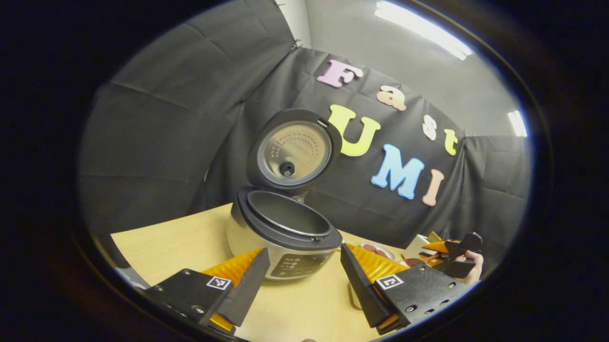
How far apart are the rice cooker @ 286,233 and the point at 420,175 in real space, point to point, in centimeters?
approx 110.9 centimeters
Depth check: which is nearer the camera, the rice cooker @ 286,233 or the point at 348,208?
The rice cooker @ 286,233 is nearer the lens.
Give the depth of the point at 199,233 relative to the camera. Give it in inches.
I'd estimate 10.4 inches.
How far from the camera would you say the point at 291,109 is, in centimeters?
About 30.7 centimeters from the camera.
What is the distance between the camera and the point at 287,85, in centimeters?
Maybe 88.0 centimeters.
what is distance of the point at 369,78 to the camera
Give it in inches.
The depth is 37.5 inches.
